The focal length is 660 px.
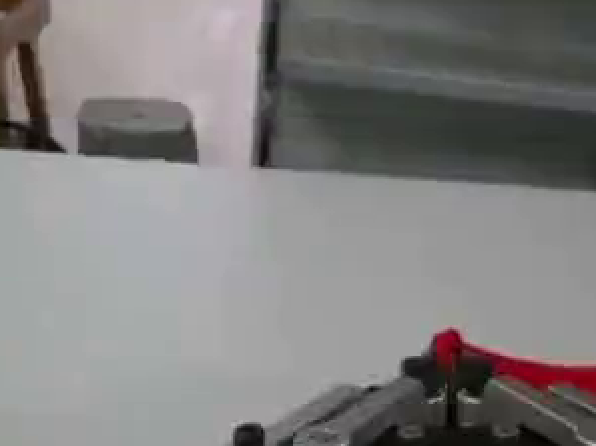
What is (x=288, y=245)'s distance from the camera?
0.44 metres

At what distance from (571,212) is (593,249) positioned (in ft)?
0.23

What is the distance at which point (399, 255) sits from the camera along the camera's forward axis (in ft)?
1.45

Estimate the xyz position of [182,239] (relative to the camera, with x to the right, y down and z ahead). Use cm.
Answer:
(-7.1, 1.0, 43.7)

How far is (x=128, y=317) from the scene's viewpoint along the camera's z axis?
0.36 m

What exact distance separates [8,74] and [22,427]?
1.70 m

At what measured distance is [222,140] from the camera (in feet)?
6.13

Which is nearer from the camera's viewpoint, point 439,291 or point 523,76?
point 439,291

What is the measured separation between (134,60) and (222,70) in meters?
0.22

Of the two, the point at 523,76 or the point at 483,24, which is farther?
the point at 483,24

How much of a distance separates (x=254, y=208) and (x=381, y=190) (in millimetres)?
113

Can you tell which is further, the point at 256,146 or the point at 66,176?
the point at 256,146

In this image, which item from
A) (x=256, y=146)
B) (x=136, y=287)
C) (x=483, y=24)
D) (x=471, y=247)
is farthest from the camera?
(x=483, y=24)

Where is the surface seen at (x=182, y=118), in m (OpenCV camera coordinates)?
(-0.258, -0.242, 1.572)

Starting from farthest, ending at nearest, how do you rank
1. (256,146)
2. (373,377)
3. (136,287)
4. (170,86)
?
(170,86), (256,146), (136,287), (373,377)

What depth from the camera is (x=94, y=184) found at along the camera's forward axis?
0.50 meters

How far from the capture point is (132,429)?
0.945ft

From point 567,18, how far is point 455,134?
1.306 ft

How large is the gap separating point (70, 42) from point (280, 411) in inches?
65.45

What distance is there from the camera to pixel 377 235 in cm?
46.4

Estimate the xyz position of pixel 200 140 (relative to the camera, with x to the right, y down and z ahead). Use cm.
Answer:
(-25.8, -22.8, 186.4)

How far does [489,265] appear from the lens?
1.434ft

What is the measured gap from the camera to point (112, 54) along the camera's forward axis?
1.78 meters
